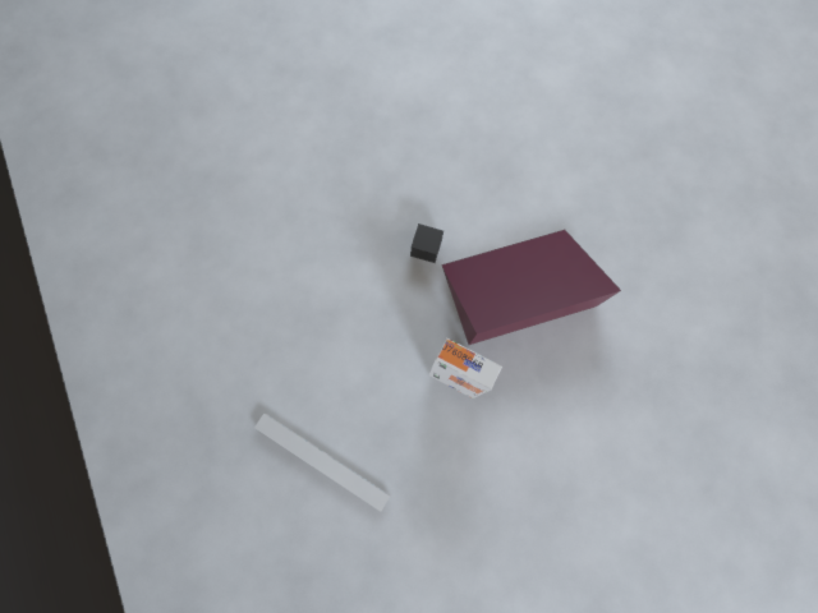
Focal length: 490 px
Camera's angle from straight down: 14°
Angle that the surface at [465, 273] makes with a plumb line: 56°
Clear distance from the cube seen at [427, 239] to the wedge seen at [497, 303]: 0.6 centimeters
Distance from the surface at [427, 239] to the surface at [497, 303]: 8.6 centimeters
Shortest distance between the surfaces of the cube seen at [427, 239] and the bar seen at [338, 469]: 18.8 centimeters
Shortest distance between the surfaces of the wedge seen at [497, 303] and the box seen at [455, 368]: 2.2 centimeters
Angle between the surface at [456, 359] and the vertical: 90°
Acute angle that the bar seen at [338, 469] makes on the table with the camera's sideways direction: 32°
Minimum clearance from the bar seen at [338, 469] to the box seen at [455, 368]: 10.2 centimeters
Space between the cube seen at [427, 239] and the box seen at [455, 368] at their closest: 8.8 centimeters
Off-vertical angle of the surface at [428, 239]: 90°
